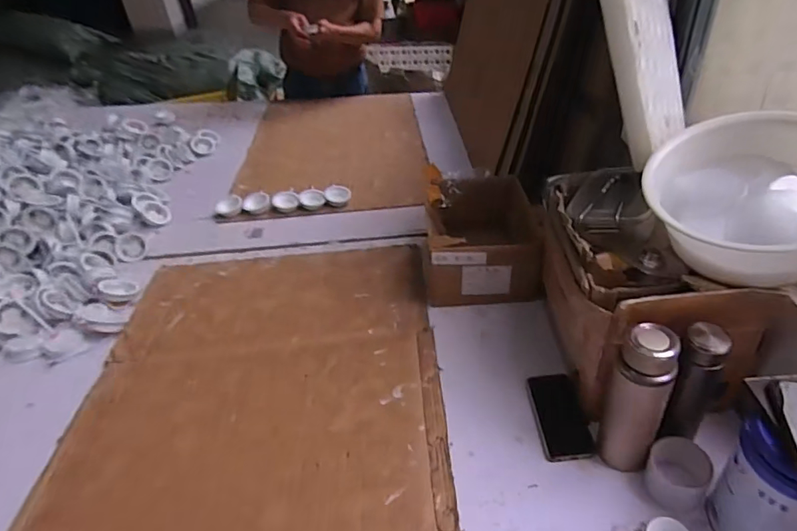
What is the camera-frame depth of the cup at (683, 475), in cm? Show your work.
Edge pixels: (678, 436), (678, 514)
True size across the line of sight ≈ 11.1 cm
Size in pixels = 514 - 436 = 78 px
Focal length ≈ 500 px
Distance from the camera = focal length · true size / size in pixels = 500 · 11.1 / 78 = 71.2 cm
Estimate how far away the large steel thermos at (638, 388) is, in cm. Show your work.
Edge pixels: (658, 324), (615, 470)
True size across the line of sight ≈ 21.5 cm
Size in pixels = √((658 - 615)² + (470 - 324)²) = 152 px
Distance from the camera = focal length · true size / size in pixels = 500 · 21.5 / 152 = 70.7 cm
